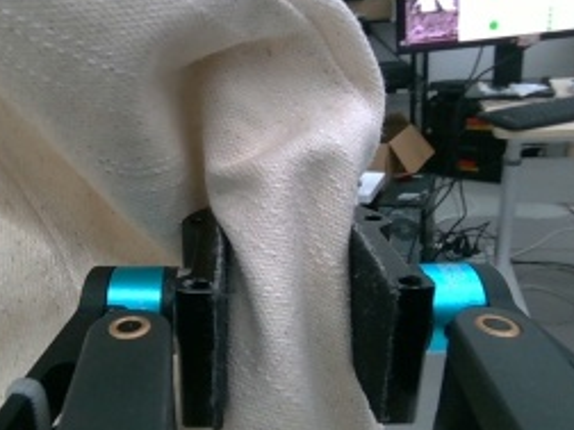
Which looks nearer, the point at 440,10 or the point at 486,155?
the point at 440,10

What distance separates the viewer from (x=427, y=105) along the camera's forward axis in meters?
2.67

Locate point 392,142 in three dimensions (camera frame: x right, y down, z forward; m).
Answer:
(0.510, -0.356, 2.515)

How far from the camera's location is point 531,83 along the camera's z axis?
1.55 metres

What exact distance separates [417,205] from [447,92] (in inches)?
45.80

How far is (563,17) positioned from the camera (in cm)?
140.2

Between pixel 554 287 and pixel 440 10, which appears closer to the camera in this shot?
pixel 440 10

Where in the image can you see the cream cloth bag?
(92, 185)

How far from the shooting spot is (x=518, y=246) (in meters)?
2.08

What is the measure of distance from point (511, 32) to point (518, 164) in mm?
394

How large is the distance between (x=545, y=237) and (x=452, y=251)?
42.6cm

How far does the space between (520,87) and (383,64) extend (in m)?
1.59

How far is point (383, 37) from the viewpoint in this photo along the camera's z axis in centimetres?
312.1

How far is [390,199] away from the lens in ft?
5.56

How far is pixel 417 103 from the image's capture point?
9.419 ft

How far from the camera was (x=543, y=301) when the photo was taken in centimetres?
171.1

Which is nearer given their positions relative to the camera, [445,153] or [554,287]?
[554,287]

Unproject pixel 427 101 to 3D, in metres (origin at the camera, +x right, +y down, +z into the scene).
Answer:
(0.716, -0.588, 2.680)
